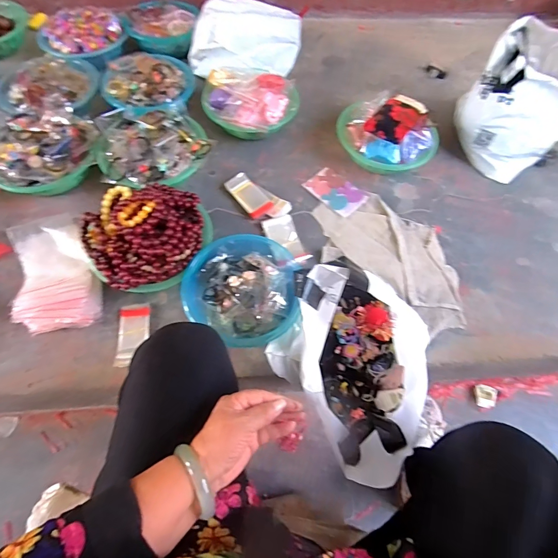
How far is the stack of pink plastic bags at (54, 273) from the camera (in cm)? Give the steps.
Edge pixels: (55, 215), (55, 330)
True size: about 22.9 cm
Size in the image = 330 - 215 = 115 px
Focal length: about 360 px
Depth = focal length * true size / size in the image = 360 * 22.9 / 115 = 71.7 cm
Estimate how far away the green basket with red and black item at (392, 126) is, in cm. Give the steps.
Edge pixels: (336, 136), (439, 136)
True size: about 25.1 cm
Size in the image = 439 - 336 = 103 px
Depth = focal length * true size / size in the image = 360 * 25.1 / 103 = 87.7 cm
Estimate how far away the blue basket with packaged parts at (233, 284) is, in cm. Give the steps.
Edge pixels: (180, 299), (297, 299)
True size: about 22.7 cm
Size in the image = 297 - 180 = 117 px
Depth = focal length * true size / size in the image = 360 * 22.7 / 117 = 69.8 cm
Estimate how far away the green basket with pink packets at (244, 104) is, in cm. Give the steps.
Edge pixels: (201, 104), (299, 104)
True size: about 25.2 cm
Size in the image = 299 - 201 = 98 px
Depth = focal length * true size / size in the image = 360 * 25.2 / 98 = 92.6 cm
